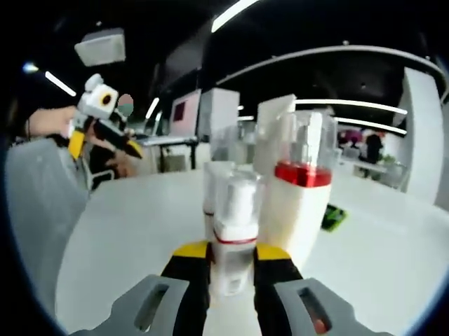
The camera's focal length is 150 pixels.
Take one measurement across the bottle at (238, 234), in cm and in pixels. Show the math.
Real span: about 2.8 cm
Endpoints: (213, 232), (257, 236)
Span in pixels = sqrt((257 - 213)^2 + (236 - 232)^2) = 44 px
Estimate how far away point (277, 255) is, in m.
0.086
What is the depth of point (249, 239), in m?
0.087
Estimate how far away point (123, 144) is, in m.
0.239
